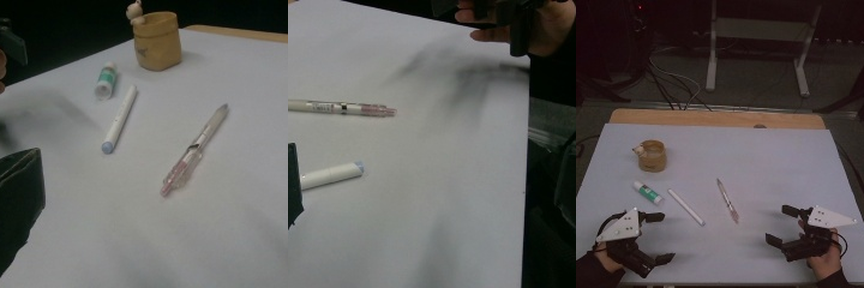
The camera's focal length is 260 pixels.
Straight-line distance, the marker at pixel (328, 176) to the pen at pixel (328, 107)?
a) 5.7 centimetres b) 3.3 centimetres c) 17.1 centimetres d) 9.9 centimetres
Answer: d
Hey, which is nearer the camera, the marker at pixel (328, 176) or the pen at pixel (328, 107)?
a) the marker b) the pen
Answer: a
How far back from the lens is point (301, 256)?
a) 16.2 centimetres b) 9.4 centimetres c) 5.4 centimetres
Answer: a
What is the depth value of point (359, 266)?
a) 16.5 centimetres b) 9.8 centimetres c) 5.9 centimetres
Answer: a
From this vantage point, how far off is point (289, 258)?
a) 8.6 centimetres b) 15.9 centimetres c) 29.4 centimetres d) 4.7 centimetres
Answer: b
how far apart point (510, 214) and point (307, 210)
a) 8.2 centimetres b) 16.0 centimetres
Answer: b
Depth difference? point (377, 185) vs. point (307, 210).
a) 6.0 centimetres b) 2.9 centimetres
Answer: b
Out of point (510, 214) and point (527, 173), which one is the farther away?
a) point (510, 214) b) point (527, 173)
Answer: b
